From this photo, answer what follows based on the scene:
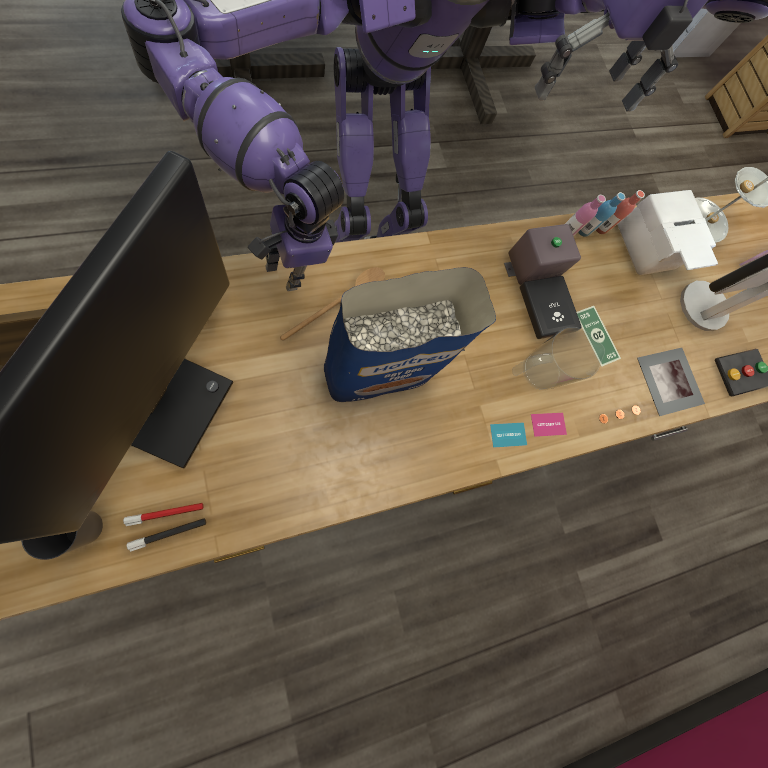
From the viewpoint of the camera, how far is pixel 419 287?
2.338 feet

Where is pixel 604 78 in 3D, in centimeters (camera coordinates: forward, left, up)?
(257.7, -130.6, 181.0)

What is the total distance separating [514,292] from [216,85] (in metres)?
0.79

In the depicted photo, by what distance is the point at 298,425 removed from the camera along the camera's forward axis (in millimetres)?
934

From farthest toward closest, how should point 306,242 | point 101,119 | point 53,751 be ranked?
point 101,119
point 53,751
point 306,242

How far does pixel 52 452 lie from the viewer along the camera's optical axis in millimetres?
508

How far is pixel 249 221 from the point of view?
6.290 ft

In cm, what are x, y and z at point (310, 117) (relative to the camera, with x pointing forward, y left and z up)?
(211.1, 35.7, 129.3)

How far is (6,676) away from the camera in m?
1.38

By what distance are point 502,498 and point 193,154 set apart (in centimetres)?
202.7

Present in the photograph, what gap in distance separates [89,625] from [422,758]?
4.070ft

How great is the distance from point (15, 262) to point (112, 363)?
1640 mm

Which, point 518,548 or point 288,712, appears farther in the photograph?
point 518,548

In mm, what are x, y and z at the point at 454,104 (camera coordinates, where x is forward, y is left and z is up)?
(2306, -374, 1482)

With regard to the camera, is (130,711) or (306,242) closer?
(306,242)

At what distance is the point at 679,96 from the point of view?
105.00 inches

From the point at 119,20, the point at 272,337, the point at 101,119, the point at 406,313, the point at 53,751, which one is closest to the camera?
the point at 406,313

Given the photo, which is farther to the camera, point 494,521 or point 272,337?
point 494,521

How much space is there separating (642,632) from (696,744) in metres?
0.36

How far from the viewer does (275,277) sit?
1.00 m

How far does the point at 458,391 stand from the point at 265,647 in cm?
120.3

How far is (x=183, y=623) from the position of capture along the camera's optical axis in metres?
1.50

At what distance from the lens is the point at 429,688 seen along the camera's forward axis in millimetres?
1605
